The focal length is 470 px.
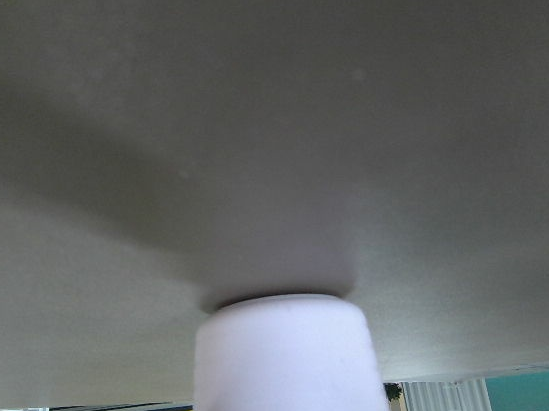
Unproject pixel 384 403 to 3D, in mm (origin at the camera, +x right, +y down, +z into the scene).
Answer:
(29, 52, 122)

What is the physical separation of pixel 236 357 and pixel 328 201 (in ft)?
0.177

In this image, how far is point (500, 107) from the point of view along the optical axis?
63 mm

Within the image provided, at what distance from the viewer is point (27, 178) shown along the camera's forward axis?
0.067 metres

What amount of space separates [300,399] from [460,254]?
5.5 cm

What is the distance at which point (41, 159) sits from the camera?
6.3cm

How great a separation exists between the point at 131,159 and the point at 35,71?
2.0cm

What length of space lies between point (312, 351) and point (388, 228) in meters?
0.037

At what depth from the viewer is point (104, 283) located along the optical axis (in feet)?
0.386

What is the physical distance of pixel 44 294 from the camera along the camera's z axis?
0.121 metres

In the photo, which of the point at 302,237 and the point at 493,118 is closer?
the point at 493,118

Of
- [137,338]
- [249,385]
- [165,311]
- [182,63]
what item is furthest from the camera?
[137,338]

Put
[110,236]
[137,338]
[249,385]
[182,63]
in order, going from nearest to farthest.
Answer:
[182,63] < [110,236] < [249,385] < [137,338]

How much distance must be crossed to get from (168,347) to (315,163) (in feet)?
0.578

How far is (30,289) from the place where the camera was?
11.6 centimetres

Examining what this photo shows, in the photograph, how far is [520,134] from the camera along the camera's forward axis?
2.76 inches

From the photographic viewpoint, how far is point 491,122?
66mm

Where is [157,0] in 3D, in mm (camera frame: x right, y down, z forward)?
(-11, -19, 42)

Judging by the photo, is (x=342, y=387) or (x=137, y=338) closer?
(x=342, y=387)

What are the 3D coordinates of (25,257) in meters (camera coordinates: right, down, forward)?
(-0.051, 0.011, 0.095)

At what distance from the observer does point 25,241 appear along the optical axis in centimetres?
8.7

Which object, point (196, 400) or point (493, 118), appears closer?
point (493, 118)

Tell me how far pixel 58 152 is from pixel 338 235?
60 mm
